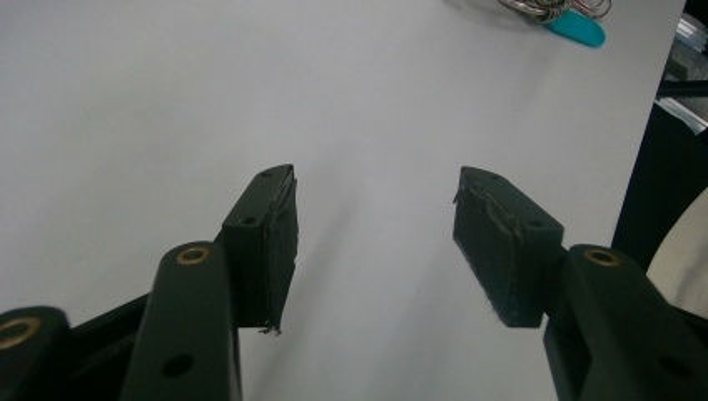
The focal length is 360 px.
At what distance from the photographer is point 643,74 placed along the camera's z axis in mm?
242

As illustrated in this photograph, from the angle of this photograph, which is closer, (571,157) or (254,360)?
(254,360)

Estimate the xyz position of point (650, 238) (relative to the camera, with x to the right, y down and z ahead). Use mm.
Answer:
(243, 31, 295)

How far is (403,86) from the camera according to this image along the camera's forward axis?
19.5cm

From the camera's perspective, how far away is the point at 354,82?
0.189 m

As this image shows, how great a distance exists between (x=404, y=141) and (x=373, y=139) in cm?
1.7

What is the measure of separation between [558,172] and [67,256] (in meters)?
0.236

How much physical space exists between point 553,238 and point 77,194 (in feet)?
0.550

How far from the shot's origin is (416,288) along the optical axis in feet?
0.539

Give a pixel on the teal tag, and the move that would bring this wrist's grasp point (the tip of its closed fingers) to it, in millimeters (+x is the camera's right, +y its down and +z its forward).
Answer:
(575, 27), offset (138, -107, 124)

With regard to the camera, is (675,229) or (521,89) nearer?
(521,89)

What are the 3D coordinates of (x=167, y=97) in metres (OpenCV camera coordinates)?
(-0.085, -0.047, 0.164)

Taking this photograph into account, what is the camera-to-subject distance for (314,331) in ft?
0.489

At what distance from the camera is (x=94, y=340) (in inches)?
2.57

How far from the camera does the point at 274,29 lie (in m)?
0.187

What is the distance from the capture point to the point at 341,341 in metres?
0.151

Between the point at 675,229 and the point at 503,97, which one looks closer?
the point at 503,97

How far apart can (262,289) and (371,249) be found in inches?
3.54
